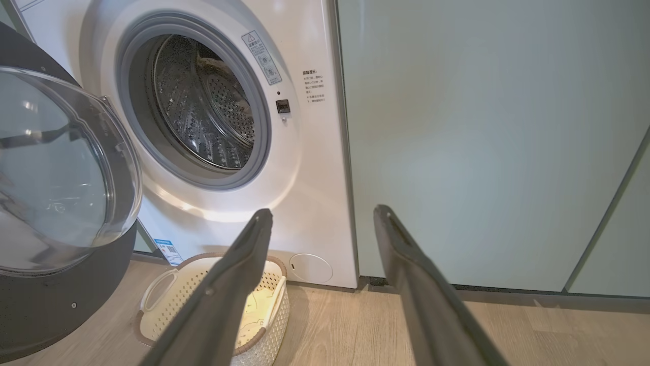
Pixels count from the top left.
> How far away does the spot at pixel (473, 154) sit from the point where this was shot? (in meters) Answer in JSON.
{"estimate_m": 0.382}
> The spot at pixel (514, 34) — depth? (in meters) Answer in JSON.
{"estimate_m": 0.291}
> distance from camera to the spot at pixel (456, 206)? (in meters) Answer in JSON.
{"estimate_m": 0.436}
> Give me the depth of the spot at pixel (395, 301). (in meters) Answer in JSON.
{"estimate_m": 0.618}
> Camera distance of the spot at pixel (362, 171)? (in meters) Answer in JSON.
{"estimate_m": 0.440}
